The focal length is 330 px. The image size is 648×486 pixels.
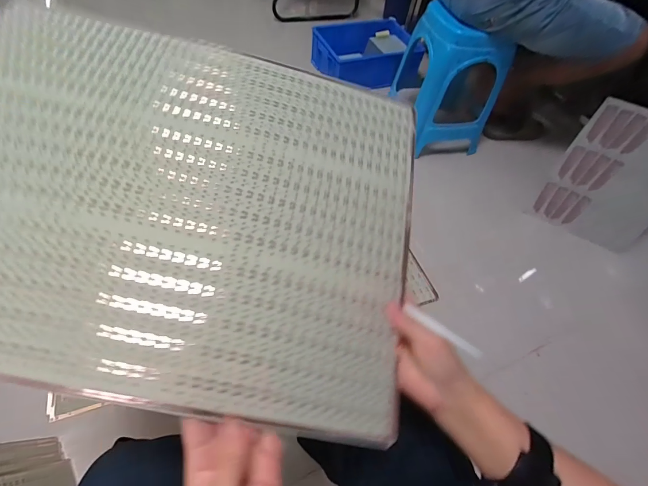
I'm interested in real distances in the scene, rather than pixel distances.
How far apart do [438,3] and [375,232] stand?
114.3 centimetres

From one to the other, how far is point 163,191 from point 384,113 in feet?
0.953

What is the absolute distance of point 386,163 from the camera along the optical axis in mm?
401

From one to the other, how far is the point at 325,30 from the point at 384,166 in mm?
1510

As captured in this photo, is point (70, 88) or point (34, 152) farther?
point (70, 88)

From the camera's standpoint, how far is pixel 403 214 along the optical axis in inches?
15.06

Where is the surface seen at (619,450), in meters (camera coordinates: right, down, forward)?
(0.651, 0.460, 0.751)

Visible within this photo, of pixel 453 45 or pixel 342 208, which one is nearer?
pixel 342 208

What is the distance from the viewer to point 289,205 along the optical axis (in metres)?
0.340

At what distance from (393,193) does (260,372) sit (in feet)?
0.800

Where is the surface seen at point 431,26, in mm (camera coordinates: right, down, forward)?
(359, -728, 1137)

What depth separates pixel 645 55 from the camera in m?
1.631

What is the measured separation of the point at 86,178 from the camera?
11.83 inches

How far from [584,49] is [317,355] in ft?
4.305

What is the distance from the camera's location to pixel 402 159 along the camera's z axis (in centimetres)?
41.0

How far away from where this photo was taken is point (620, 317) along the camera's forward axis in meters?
1.164

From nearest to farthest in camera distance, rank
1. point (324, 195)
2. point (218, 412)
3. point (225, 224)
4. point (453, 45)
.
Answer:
1. point (218, 412)
2. point (225, 224)
3. point (324, 195)
4. point (453, 45)

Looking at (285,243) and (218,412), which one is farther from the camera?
(285,243)

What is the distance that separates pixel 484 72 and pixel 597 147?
0.520 m

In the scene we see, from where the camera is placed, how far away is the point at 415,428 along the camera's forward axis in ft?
1.333

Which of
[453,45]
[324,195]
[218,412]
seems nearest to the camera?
[218,412]

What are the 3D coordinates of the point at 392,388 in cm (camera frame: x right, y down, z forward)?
(6.4, 13.8, 31.2)

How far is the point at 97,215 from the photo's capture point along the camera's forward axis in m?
0.288
